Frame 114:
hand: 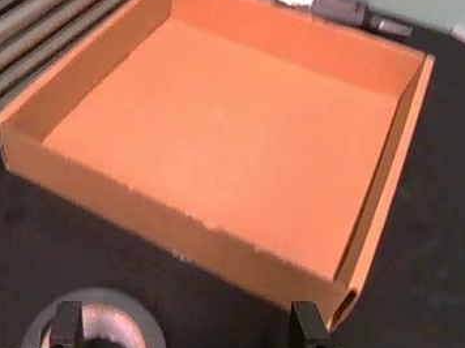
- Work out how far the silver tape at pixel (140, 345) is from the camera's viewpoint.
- Around 214 millimetres.
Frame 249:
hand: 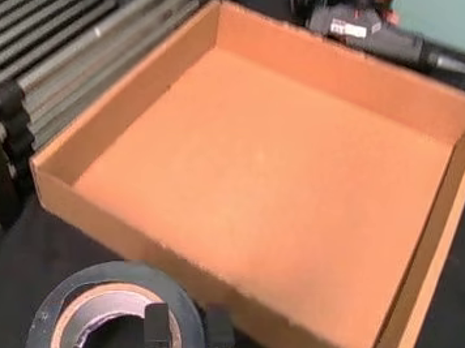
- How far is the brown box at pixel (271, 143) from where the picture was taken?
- I'd estimate 344 millimetres.
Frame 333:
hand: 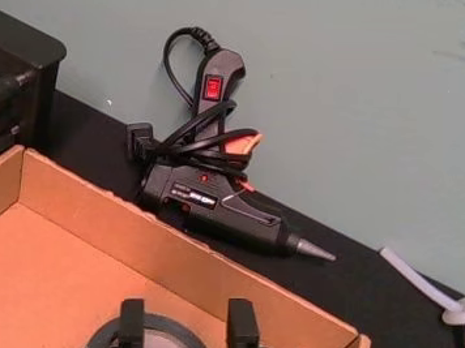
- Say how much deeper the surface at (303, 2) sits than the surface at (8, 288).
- The surface at (303, 2) sits 51 millimetres further back.
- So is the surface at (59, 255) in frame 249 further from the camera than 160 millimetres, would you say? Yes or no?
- Yes
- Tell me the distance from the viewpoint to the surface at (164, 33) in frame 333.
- It's 329 millimetres away.
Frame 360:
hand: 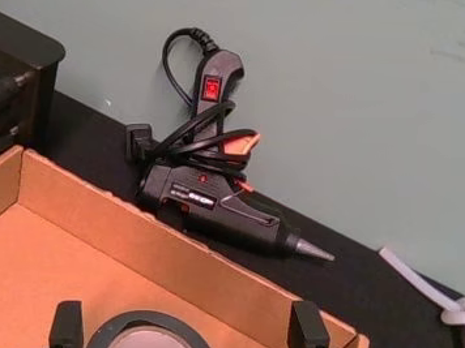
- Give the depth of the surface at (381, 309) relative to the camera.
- Roughly 322 millimetres from the viewpoint.
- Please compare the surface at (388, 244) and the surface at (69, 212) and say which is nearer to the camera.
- The nearer one is the surface at (69, 212).
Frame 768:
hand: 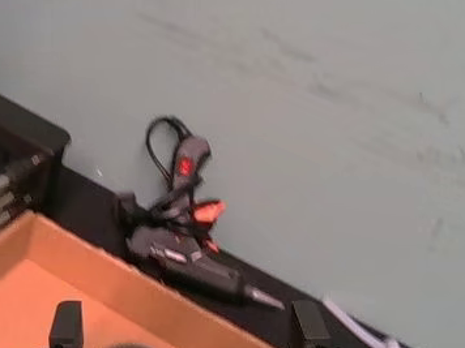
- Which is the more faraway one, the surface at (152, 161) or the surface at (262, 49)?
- It would be the surface at (152, 161).
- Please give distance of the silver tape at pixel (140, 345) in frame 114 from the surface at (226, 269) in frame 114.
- My estimate is 60 millimetres.
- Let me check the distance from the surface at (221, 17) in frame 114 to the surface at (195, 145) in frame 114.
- Just about 127 millimetres.
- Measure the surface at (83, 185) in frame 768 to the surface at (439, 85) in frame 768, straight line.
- Roughly 288 millimetres in a straight line.
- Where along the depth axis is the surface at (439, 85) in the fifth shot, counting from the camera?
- Somewhere near 334 millimetres.
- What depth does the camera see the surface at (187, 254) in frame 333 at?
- 259 millimetres or so.
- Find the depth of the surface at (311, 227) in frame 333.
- The surface at (311, 227) in frame 333 sits about 359 millimetres away.
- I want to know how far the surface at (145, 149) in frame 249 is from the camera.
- About 328 millimetres from the camera.
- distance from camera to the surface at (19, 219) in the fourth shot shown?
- 276 millimetres.
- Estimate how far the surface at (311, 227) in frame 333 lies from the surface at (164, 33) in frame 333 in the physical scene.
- I get 163 millimetres.
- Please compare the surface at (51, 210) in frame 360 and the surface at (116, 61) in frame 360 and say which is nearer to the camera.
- The nearer one is the surface at (51, 210) in frame 360.
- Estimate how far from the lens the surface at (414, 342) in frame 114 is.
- It's about 257 millimetres away.
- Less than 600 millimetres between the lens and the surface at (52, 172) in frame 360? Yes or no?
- Yes
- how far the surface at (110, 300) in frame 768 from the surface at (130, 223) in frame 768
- Close to 67 millimetres.
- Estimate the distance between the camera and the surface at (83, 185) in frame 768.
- 443 millimetres, roughly.
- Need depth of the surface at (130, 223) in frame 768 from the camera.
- 387 millimetres, roughly.
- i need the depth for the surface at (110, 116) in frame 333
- 381 millimetres.
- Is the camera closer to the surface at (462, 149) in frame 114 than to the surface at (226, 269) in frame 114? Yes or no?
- No
